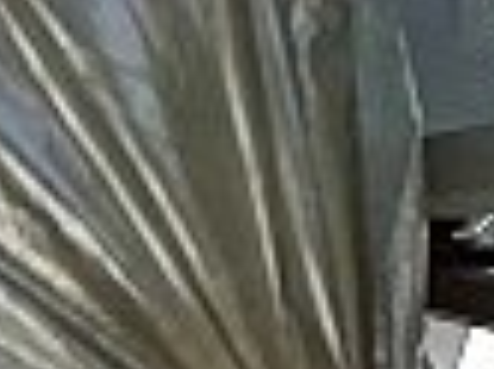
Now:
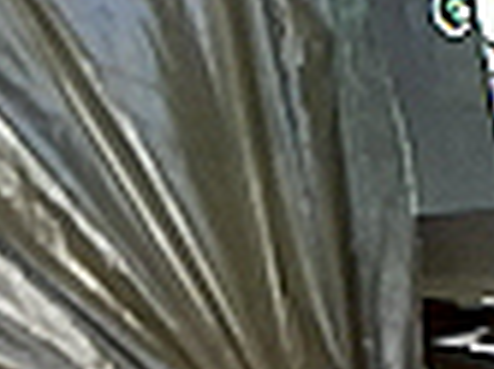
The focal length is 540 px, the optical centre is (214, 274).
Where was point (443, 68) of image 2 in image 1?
[473, 9]
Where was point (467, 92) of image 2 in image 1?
out of view
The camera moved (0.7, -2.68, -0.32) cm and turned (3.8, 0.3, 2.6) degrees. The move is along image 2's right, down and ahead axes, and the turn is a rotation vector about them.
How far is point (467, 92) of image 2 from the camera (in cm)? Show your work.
Same point in image 1: out of view, so can't triangulate
Depth: about 58.5 cm
